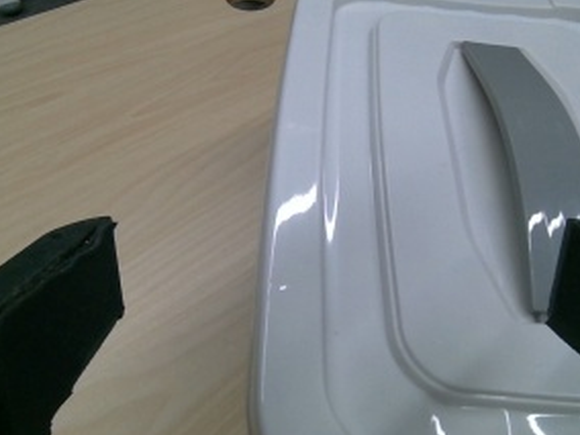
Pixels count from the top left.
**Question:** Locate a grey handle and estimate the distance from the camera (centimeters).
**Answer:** (527,160), 14.4 centimeters

